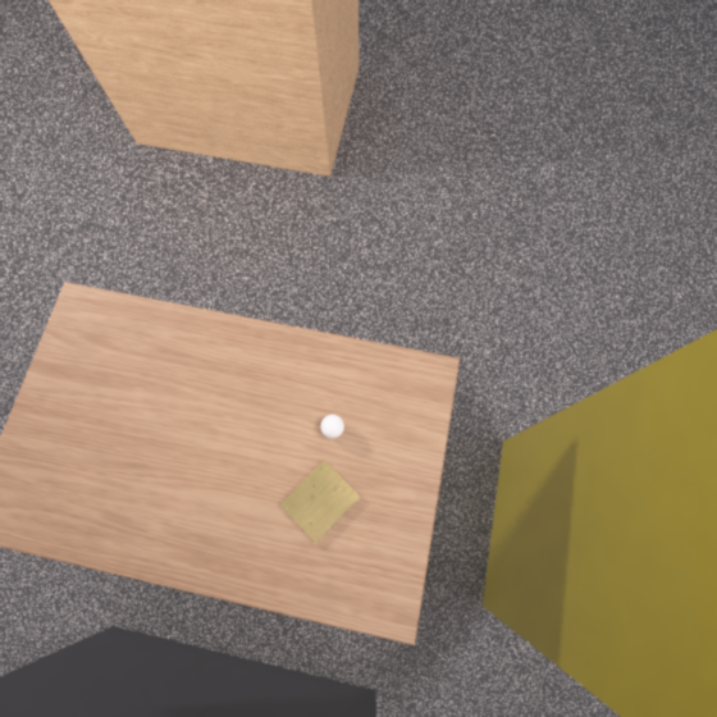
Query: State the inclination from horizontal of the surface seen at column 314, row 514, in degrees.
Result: 0 deg
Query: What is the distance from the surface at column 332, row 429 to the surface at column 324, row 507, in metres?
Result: 0.140 meters
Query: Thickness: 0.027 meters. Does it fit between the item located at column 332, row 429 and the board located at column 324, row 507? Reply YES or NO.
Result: YES
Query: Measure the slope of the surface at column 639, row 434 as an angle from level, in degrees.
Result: 90 deg
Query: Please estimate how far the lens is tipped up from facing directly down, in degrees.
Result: 17 deg
